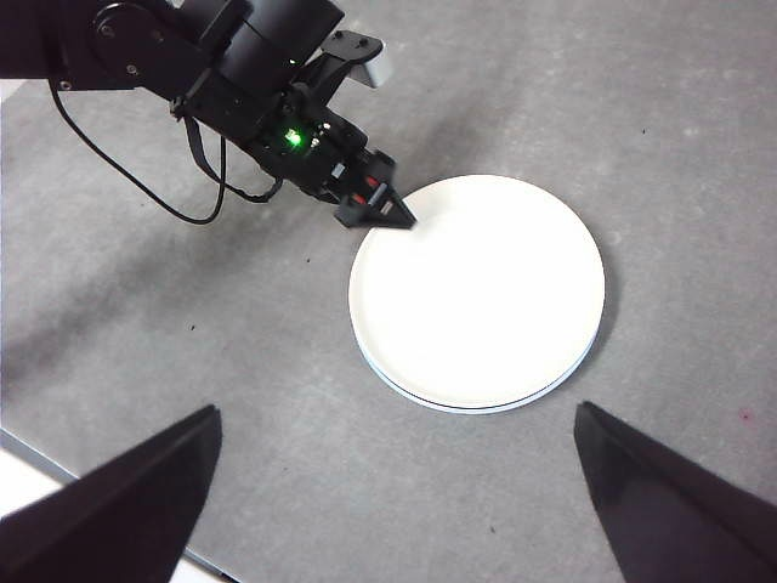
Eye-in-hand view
[INFO] fingertip distance (the white plate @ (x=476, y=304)): 34.8 cm
